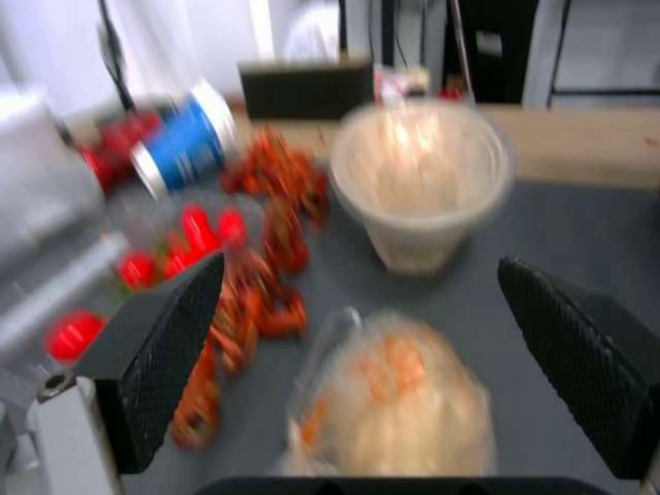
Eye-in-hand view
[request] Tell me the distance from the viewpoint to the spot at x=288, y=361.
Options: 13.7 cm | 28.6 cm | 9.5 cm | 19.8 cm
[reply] 19.8 cm
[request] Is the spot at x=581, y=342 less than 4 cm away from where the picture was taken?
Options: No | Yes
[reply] No
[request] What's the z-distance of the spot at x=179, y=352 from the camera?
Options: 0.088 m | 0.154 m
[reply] 0.088 m
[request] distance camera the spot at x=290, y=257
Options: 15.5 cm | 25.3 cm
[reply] 25.3 cm
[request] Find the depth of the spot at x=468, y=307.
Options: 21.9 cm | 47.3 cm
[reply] 21.9 cm
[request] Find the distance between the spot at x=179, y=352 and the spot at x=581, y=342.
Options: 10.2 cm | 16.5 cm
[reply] 10.2 cm
